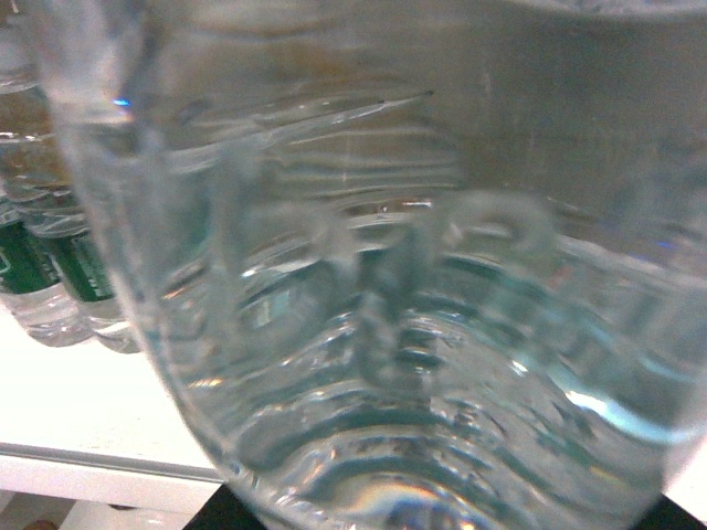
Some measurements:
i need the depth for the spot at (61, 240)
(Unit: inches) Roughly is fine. Around 10 in.
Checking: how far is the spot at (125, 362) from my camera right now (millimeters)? Around 351 mm.
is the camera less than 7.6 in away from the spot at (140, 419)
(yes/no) No.
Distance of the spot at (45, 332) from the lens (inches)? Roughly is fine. Around 14 in.
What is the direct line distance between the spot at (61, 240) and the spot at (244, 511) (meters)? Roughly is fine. Around 0.25 m.
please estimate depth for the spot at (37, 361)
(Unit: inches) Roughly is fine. Around 14 in.
